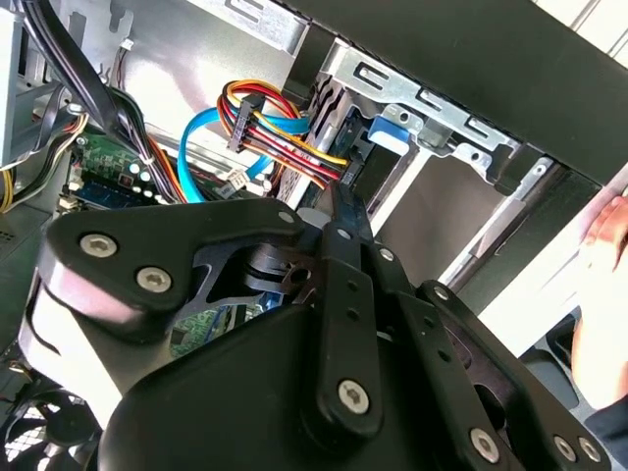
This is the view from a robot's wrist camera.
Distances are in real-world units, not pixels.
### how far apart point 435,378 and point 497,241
11.2 cm

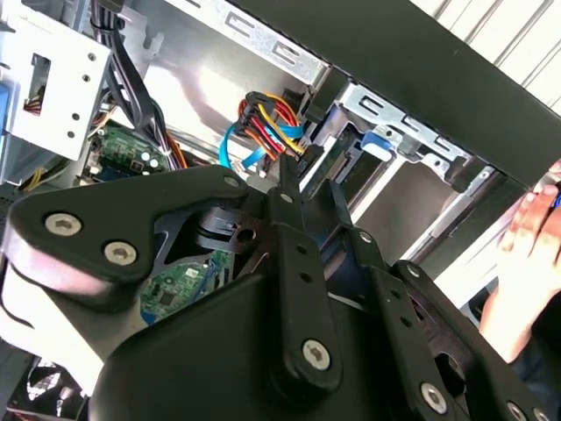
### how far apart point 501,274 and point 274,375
47.9 cm

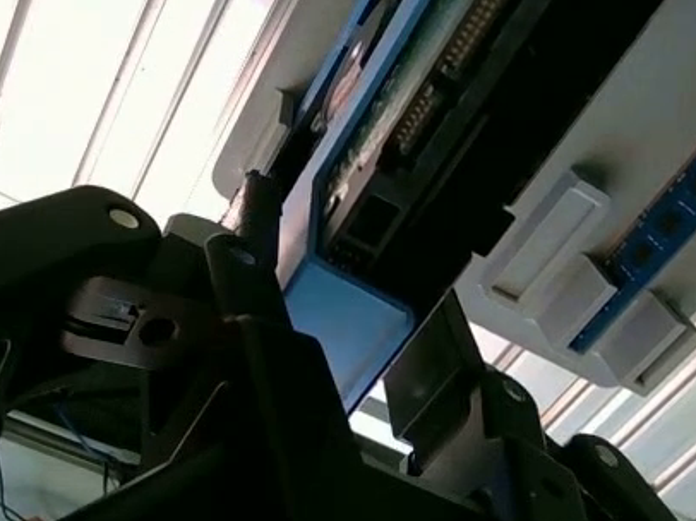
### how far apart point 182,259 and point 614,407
27.6 cm

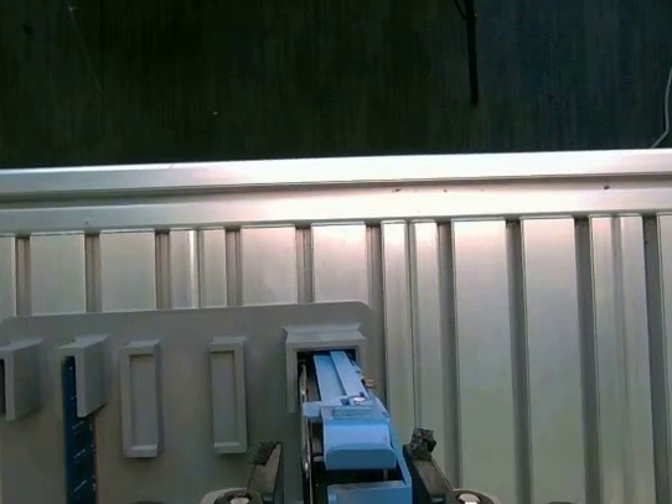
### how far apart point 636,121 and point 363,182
113.8 cm

